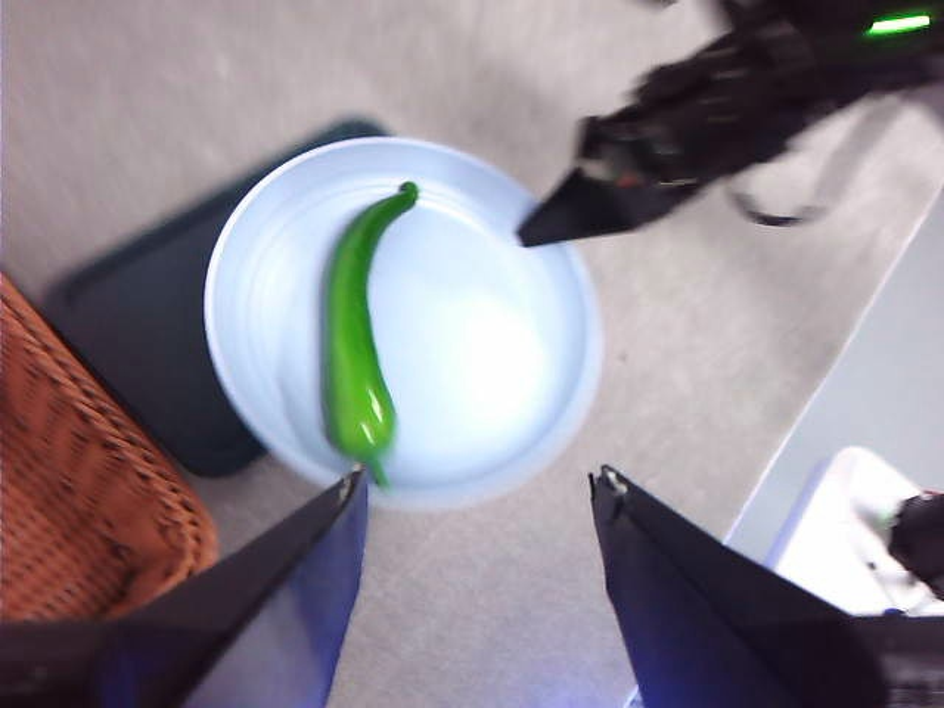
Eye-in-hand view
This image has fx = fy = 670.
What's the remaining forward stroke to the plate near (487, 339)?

11.6 in forward.

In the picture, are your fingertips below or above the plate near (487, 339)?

Below.

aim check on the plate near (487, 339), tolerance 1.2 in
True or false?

False.

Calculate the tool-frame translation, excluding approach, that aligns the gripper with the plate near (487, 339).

0.1 in right, 2.7 in down.

